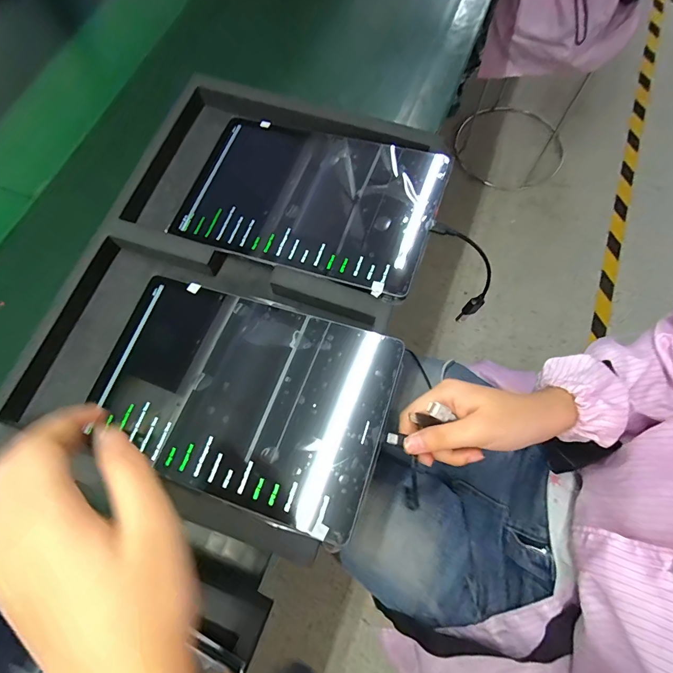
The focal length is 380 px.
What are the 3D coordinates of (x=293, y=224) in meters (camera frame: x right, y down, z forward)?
(-0.043, -0.111, 0.378)

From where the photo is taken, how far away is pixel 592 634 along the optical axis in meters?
0.274

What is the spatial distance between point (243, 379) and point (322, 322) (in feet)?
0.276

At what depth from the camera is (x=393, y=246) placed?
0.358 metres

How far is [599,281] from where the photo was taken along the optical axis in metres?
1.184

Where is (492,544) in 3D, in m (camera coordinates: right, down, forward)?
(0.165, 0.221, 0.401)

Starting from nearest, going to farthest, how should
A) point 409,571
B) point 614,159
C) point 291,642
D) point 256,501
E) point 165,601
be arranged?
point 165,601
point 256,501
point 409,571
point 291,642
point 614,159

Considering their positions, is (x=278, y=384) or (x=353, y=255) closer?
(x=278, y=384)

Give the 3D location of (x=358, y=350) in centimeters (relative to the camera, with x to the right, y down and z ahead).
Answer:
(1.9, 1.2, 32.5)

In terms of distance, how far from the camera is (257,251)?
37.3cm

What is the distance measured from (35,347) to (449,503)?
0.470 metres

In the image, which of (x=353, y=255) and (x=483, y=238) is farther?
(x=483, y=238)

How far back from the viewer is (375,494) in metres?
0.469

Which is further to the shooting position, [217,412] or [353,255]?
[353,255]

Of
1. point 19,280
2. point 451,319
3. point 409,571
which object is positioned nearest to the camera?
point 409,571

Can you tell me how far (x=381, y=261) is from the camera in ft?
1.157

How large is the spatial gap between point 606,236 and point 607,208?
11.7 centimetres

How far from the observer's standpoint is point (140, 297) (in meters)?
0.372

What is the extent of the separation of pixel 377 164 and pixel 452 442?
0.917 feet

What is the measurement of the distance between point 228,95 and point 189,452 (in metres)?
0.385

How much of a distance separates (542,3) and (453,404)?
92.5 cm

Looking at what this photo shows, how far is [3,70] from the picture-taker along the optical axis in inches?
39.19

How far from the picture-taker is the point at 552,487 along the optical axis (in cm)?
39.2
